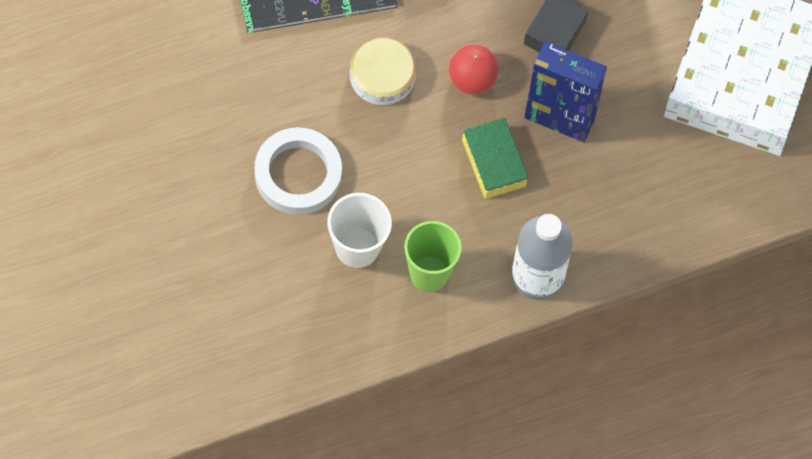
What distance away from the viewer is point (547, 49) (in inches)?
175.49

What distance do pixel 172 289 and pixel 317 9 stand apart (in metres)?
0.431

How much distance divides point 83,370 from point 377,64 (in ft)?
1.815

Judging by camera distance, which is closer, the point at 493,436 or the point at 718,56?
the point at 718,56

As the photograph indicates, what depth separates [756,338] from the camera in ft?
17.105

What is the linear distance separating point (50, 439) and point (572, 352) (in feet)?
3.414

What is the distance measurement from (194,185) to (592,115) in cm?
51.6

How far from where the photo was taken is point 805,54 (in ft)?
15.062

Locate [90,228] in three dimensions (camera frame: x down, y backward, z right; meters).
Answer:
(-0.002, -4.522, -0.402)

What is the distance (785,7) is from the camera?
4.616 meters

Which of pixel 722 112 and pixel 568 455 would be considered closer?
pixel 722 112

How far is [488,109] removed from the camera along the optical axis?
15.120 ft

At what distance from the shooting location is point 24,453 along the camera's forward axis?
4405mm

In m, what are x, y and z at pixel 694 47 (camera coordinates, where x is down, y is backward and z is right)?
(-0.236, -4.588, 0.373)

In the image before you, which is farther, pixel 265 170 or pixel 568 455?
pixel 568 455

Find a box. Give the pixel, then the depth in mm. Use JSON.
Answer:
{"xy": [565, 92], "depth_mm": 4484}

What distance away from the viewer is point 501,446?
16.843ft

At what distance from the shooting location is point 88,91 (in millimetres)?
4593
